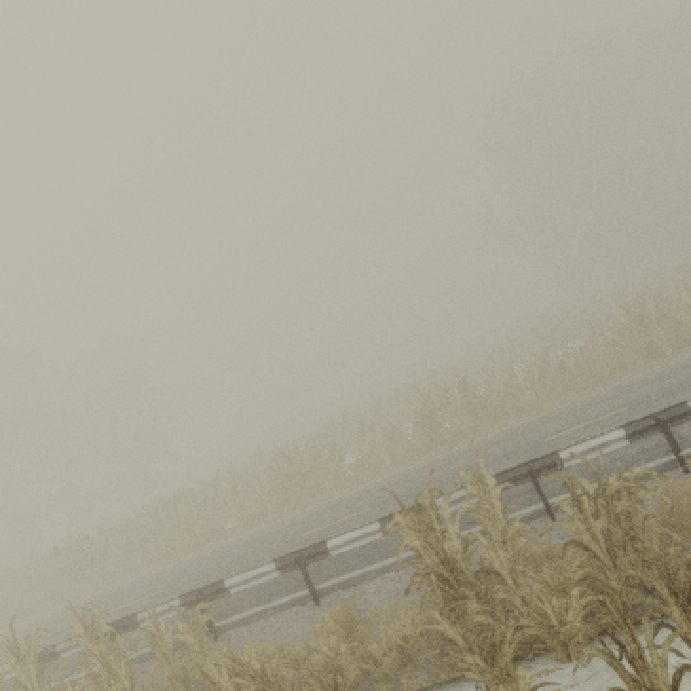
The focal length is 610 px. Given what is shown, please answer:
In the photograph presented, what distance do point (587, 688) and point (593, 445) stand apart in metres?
4.28

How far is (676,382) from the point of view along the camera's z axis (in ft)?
46.8

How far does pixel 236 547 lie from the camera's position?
1631cm

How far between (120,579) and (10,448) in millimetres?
24610

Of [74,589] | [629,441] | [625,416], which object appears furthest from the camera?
[74,589]

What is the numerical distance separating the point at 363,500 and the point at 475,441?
3.93 meters

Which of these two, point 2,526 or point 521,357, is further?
point 2,526

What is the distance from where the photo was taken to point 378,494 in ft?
50.8

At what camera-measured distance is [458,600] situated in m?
6.82

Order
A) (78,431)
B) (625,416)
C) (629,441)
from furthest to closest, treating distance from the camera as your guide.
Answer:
(78,431)
(625,416)
(629,441)

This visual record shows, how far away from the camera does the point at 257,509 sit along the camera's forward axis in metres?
20.8

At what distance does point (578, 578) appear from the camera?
639cm

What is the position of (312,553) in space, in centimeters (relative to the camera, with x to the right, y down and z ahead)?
(-63, 370, 1044)

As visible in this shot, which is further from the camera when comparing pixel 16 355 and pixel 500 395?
pixel 16 355

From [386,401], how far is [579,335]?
10722 mm

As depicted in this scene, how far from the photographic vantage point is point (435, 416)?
20.2 meters

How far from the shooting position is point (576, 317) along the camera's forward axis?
33.5m

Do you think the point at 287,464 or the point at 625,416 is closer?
the point at 625,416
